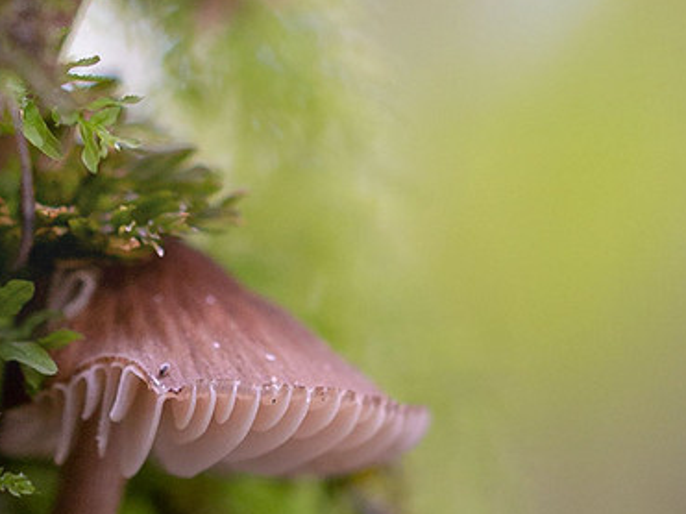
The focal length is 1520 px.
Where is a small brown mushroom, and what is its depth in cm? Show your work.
Position in the image: (180, 409)
Endpoints: (12, 453), (320, 341)
Apparent size = √((320 − 12)² + (453 − 341)²) = 328 px
True size ≈ 1.2 cm
Distance from the camera = focal length × true size / apparent size = 1520 × 1.2 / 328 = 5.6 cm
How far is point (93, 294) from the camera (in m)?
0.054
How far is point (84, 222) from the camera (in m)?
0.054
